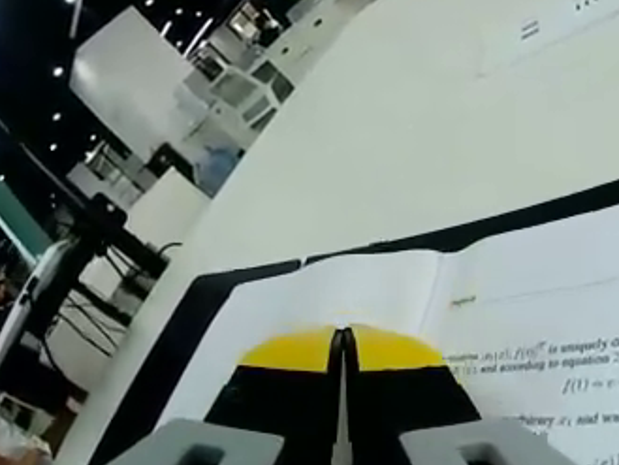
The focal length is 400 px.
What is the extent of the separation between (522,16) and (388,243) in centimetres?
18.7

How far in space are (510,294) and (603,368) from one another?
0.124 ft

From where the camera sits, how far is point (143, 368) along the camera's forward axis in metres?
0.326

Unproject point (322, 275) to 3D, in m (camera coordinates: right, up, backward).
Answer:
(0.006, -0.022, -0.201)

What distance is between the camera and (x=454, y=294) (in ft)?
0.394

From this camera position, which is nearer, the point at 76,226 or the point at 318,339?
the point at 318,339

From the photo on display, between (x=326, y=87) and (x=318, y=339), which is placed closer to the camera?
(x=318, y=339)

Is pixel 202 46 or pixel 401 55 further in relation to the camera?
pixel 202 46

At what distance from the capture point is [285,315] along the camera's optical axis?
20.4cm

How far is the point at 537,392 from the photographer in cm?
7.9

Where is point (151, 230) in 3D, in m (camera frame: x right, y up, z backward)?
(-0.755, -0.013, -1.808)

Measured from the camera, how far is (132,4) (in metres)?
4.165

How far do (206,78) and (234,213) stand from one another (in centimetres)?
357.2

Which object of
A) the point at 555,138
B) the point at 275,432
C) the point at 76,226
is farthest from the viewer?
the point at 76,226

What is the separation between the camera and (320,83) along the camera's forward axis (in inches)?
22.28

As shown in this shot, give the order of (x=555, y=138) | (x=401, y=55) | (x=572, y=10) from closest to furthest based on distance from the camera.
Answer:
(x=555, y=138) → (x=572, y=10) → (x=401, y=55)

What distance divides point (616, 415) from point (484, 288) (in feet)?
0.193

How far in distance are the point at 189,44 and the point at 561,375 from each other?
18.979ft

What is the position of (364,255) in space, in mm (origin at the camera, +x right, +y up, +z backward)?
(25, -11, -182)

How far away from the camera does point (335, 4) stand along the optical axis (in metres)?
2.189

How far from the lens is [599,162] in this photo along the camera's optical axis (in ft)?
0.356

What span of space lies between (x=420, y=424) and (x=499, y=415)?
0.030 metres

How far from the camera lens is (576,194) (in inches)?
4.25
